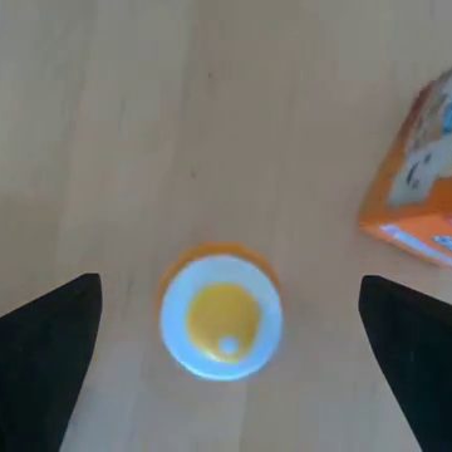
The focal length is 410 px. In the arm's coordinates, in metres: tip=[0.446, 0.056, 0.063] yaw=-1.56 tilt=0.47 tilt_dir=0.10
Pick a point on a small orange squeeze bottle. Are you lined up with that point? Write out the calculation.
Small orange squeeze bottle: pixel (221, 313)
Spot straight below the gripper: (235, 292)
Offset right in the picture ≈ -0.004 m
Offset up in the picture ≈ -0.003 m
Picture right, in the arm's axes = (cos(yaw), sin(yaw)) = (cos(-1.56), sin(-1.56)) = (0.011, -1.000)
Picture up, in the arm's axes = (-sin(yaw), cos(yaw)) = (1.000, 0.011)
Move = offset right × picture right + offset up × picture up = -0.004 × (0.011, -1.000) + (-0.003) × (1.000, 0.011) = (-0.003, 0.004) m
Target = tip + move = (0.446, 0.056) + (-0.003, 0.004) = (0.443, 0.060) m
Distance to move = √((-0.003)² + 0.004²) = 0.005 m
Lined up (within 0.02 m)? 0.005 < 0.02, so yes
